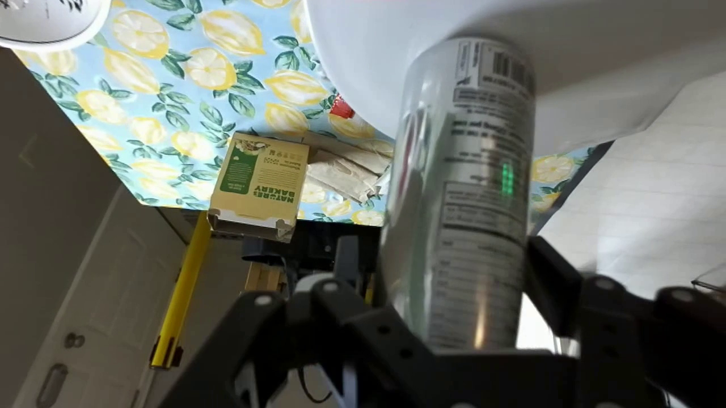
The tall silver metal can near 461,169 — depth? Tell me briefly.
The camera is 14.0cm from the tall silver metal can near 461,169.
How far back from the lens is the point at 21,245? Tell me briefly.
About 153.7cm from the camera.
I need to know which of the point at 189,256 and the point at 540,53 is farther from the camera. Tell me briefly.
The point at 189,256 lies farther out.
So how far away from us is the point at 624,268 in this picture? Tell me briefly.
Looks like 240.9cm.
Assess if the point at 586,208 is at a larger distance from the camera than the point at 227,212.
Yes
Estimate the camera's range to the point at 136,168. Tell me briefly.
82.1cm, roughly.
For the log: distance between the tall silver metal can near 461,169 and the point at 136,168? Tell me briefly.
Looks like 83.9cm.
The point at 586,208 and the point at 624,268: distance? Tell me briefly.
It comes to 75.2cm.
